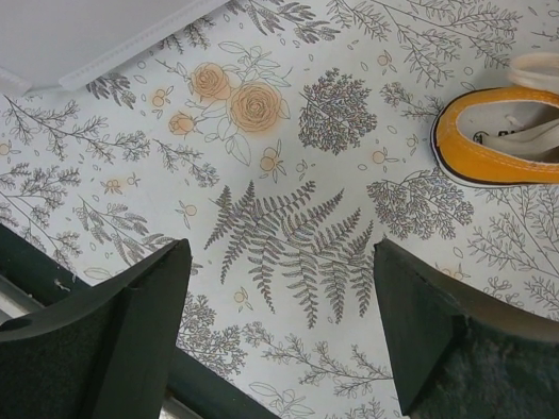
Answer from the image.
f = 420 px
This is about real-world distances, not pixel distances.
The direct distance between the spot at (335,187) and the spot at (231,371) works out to 15.4 centimetres.
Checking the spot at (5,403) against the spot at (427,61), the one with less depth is the spot at (5,403).
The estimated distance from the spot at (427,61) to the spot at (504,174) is 10.6 centimetres.
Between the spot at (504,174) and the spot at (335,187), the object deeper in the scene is the spot at (335,187).
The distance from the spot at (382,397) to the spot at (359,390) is 1.7 centimetres.
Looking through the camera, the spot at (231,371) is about 30.5 centimetres away.
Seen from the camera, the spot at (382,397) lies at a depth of 29.5 centimetres.
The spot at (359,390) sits 29.7 centimetres from the camera.
